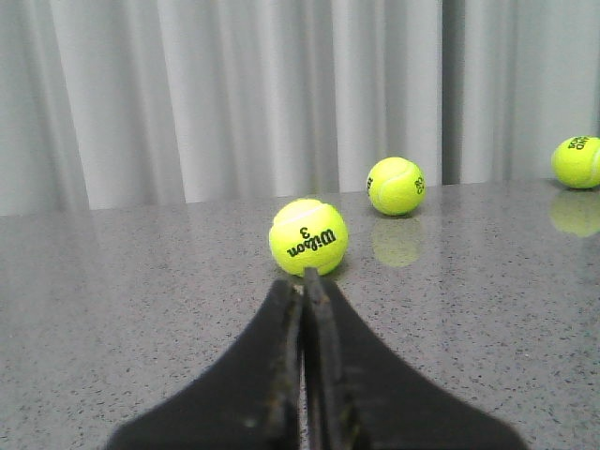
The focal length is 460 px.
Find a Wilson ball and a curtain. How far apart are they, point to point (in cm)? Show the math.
Wilson ball: pixel (307, 236), depth ≈ 37.0 cm
Curtain: pixel (217, 93), depth ≈ 66.6 cm
Gap in the image plane ≈ 22.6 cm
Depth gap = 66.6 - 37.0 = 29.6 cm
Total distance = sqrt(gap in the image plane^2 + depth gap^2) = sqrt(22.6^2 + 29.6^2) = 37.2 cm
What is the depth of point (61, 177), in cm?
71.2
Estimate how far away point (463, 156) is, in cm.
66.6
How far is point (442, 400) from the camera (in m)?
0.066
